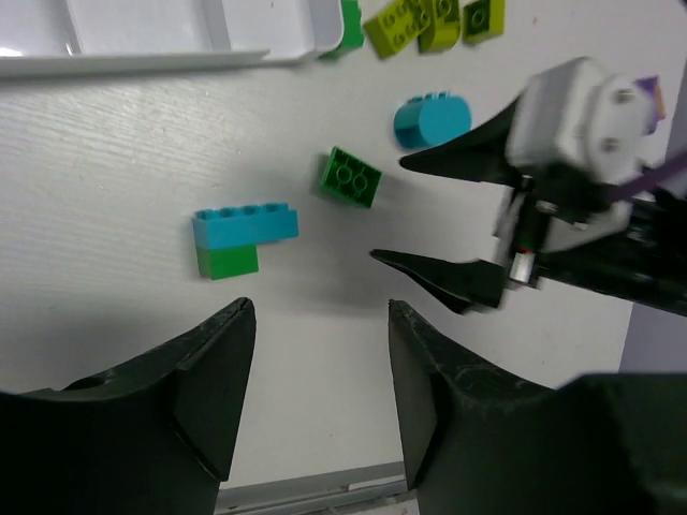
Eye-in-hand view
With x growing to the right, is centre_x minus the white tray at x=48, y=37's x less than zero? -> No.
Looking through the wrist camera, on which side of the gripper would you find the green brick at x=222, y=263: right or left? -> Left.
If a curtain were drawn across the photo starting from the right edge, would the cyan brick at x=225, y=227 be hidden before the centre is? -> No.
